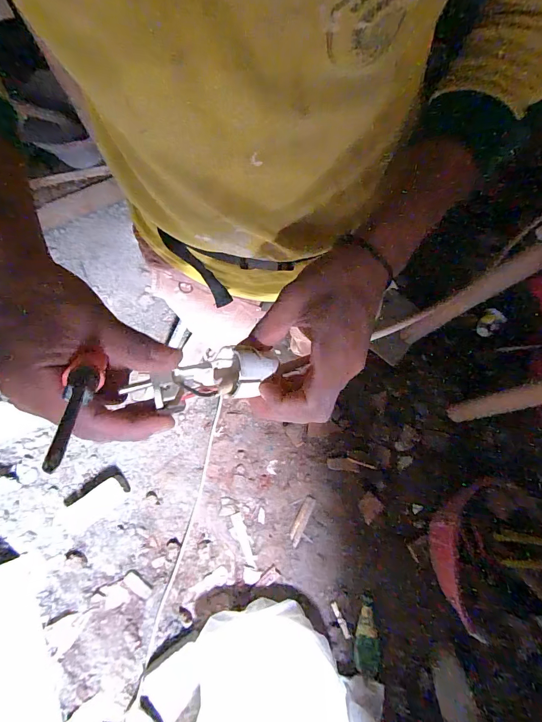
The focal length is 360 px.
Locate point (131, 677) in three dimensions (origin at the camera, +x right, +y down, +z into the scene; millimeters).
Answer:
(-370, 837, 957)

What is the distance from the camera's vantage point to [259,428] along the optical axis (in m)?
1.153

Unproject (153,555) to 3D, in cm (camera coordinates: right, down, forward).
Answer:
(-34.2, 56.3, 105.0)

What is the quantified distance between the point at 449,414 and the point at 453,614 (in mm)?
507

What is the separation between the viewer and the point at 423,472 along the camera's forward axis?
1.047 meters

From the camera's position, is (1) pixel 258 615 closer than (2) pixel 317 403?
No

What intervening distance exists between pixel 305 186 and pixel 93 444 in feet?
3.599

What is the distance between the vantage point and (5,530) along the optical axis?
3.460 ft

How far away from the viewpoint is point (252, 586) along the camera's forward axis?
40.30 inches

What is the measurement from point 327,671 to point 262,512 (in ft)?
1.331

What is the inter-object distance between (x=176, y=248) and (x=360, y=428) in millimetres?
887

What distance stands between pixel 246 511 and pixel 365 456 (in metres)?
0.397

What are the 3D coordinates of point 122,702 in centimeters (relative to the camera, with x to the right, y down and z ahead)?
(-38.9, 89.2, 94.6)

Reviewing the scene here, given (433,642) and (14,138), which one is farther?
(433,642)

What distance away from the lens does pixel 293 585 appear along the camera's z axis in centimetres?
101.9

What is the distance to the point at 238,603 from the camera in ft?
3.307

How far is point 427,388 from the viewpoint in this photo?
1115 mm

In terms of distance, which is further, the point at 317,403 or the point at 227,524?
the point at 227,524

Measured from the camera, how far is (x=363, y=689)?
2.988 feet

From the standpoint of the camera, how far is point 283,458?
1103 mm

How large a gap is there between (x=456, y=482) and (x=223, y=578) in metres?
0.709

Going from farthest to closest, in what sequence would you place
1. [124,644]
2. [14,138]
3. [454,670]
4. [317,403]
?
[124,644] → [454,670] → [14,138] → [317,403]

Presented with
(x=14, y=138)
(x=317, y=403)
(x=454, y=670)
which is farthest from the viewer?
(x=454, y=670)
